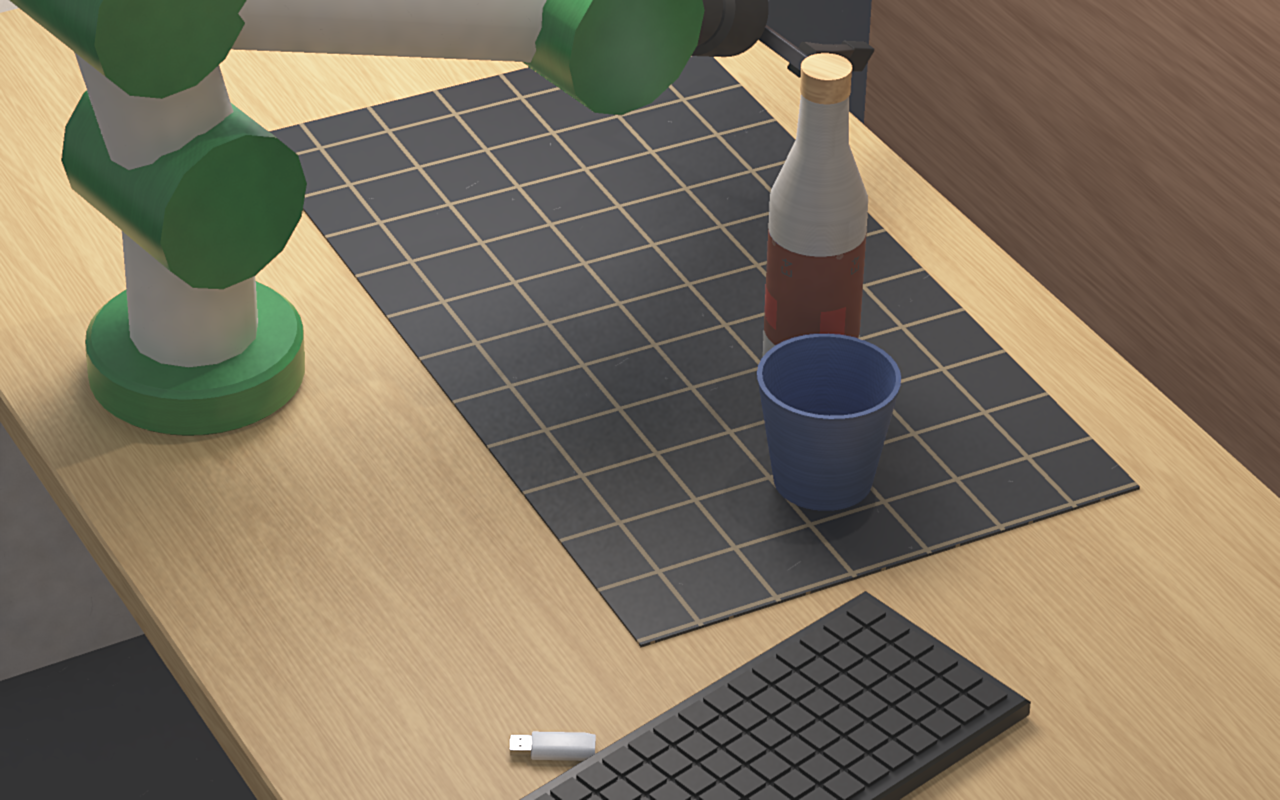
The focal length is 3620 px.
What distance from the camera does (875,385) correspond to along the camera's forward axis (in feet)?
7.171

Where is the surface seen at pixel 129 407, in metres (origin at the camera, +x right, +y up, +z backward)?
(-0.314, -0.005, -2.226)

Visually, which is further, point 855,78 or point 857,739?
point 855,78

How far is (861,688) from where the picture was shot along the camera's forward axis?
202.7 centimetres

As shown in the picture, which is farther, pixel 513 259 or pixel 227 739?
pixel 513 259

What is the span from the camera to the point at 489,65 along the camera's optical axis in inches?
101.95

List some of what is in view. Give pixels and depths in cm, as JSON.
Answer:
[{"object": "USB stick", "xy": [554, 746], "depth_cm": 199.5}, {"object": "bottle", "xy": [817, 216], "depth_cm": 217.8}]

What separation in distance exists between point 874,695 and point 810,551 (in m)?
0.145

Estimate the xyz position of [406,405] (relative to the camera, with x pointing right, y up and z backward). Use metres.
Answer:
(-0.146, -0.003, -2.261)

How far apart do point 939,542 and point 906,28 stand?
974mm

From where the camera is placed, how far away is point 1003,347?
232.2cm

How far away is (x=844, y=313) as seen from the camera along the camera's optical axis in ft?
7.302

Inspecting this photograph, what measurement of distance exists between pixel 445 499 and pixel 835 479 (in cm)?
23.6

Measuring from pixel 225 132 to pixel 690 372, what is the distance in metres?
0.347

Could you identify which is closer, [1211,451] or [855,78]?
[1211,451]

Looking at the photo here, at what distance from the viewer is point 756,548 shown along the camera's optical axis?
214.9 cm

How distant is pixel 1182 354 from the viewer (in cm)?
280.7

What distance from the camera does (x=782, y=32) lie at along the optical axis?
3841 mm
